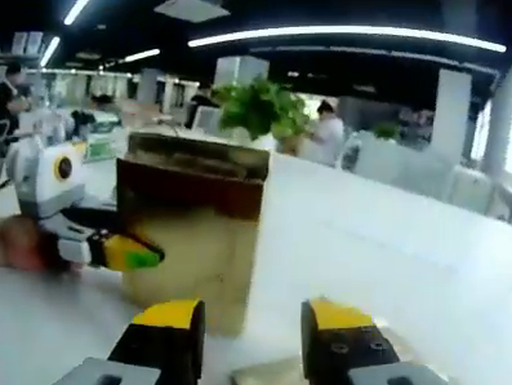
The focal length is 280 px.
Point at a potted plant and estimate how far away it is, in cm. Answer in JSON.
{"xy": [262, 107], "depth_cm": 92.1}
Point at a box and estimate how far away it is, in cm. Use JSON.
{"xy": [191, 194], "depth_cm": 20.3}
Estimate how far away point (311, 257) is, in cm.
40.7
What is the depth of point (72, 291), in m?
0.24
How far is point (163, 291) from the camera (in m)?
0.23
